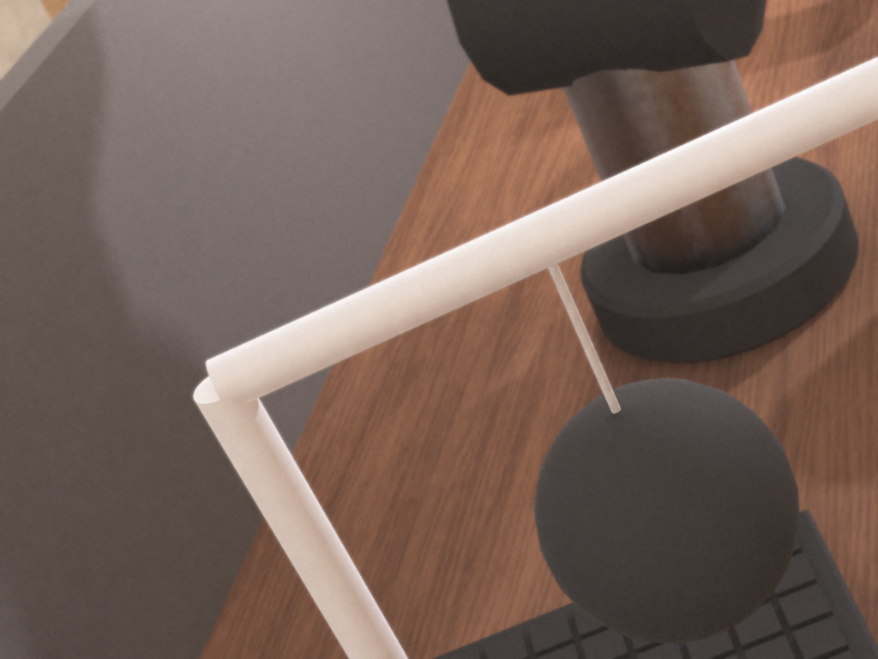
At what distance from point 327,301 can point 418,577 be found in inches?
9.28

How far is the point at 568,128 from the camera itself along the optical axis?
3.504ft

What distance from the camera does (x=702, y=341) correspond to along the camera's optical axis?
0.799 meters

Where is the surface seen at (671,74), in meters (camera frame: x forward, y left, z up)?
(0.756, -0.103, 0.113)

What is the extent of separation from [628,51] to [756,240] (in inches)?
4.93

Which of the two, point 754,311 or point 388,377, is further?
point 388,377

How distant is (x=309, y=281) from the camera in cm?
94.1

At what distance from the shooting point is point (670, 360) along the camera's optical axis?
814 mm

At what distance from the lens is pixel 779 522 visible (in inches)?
13.81

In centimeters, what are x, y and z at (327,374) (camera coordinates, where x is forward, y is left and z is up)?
(94.0, 6.1, -2.5)

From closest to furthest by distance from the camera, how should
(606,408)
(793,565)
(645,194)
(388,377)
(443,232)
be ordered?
1. (645,194)
2. (606,408)
3. (793,565)
4. (388,377)
5. (443,232)

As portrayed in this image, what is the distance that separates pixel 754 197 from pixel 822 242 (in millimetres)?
38

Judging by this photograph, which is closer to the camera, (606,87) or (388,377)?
(606,87)

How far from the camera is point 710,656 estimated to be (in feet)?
2.067

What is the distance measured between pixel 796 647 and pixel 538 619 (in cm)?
11.3

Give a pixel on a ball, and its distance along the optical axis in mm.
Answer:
[667, 510], 342 mm

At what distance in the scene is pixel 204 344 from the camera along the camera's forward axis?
2.731 ft

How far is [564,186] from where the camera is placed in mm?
1008
